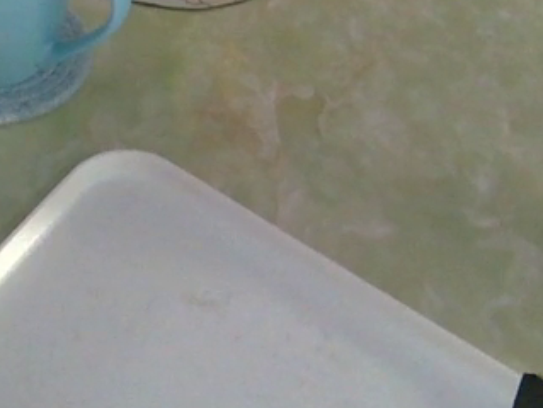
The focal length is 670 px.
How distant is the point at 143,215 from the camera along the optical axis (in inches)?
12.53

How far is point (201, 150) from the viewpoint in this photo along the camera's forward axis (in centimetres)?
35.1

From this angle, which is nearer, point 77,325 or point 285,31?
point 77,325

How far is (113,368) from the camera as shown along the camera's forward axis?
27.6 cm

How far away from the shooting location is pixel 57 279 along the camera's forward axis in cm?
28.9

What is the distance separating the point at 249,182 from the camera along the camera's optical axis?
0.35m

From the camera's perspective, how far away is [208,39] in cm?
39.7

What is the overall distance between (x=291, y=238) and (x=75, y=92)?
139 mm

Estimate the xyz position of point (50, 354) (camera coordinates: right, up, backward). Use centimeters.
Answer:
(-9.2, -6.3, -27.2)

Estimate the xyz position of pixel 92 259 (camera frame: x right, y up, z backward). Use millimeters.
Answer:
(-81, -25, -299)

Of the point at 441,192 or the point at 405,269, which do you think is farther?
the point at 441,192

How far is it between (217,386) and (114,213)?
9.3cm

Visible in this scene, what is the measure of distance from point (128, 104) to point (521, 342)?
0.750 ft

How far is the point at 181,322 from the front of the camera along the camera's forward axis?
0.29 m

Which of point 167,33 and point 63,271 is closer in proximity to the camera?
point 63,271

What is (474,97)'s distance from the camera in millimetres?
427

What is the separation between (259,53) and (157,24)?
0.210 ft
